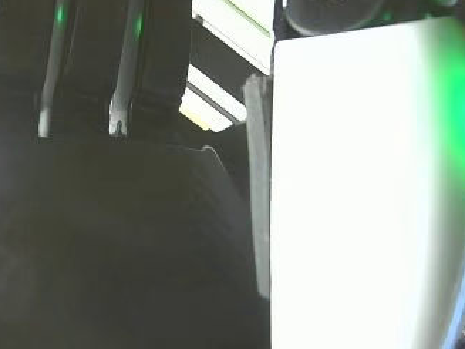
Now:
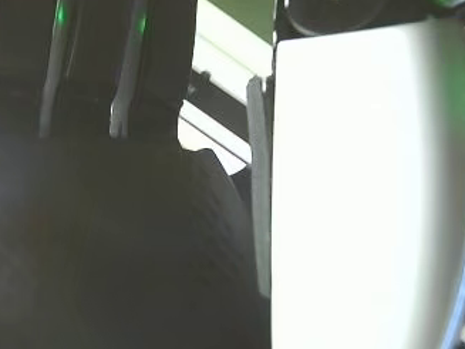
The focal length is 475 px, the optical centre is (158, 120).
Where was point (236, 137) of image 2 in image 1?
[225, 93]
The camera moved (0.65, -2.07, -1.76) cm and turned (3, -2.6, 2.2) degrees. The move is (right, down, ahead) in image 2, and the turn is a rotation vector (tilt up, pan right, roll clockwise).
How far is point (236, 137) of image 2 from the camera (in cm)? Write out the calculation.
Match in image 1: (225, 93)
Lens distortion: small
Corrected for the turn = (225, 93) rotated by (-3, 2.6, -2.2) degrees = (246, 115)
Shift in y = 115 - 137 = -22 px
Pixels from centre = 115 - 120 = -5 px
Depth = (focal length × move down - pixels from centre × move ahead) / shift = (475 × (-2.07) - (-5) × (-1.76)) / (-22) = (-983.25 - 8.8) / (-22) = -992.05 / (-22) = 45.1 cm
